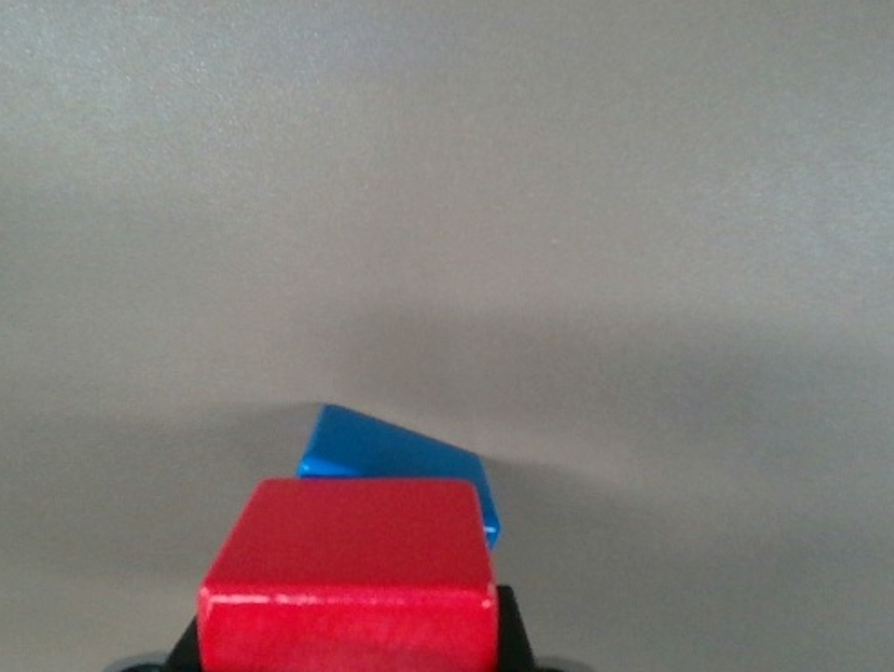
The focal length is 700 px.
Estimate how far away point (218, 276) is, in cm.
19.5
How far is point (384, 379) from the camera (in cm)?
20.1
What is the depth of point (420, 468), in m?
0.186
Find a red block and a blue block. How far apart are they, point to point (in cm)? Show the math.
Red block: at (348, 614), depth ≈ 11.7 cm
Blue block: at (351, 446), depth ≈ 18.1 cm
Offset across the image ≈ 2.2 cm
Depth offset = 18.1 - 11.7 = 6.4 cm
Total distance = √(offset across the image² + depth offset²) = √(2.2² + 6.4²) = 6.8 cm
